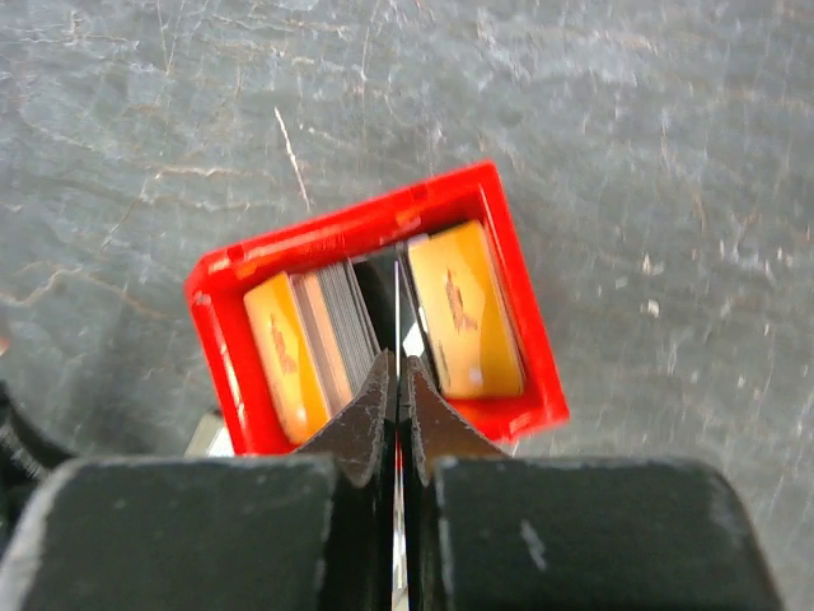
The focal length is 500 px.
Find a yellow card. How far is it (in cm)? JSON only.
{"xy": [471, 334], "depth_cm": 25.6}
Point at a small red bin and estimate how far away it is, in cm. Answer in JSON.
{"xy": [467, 194], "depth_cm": 22.2}
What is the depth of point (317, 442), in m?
0.086
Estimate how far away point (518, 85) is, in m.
0.292
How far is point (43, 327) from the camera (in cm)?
32.6
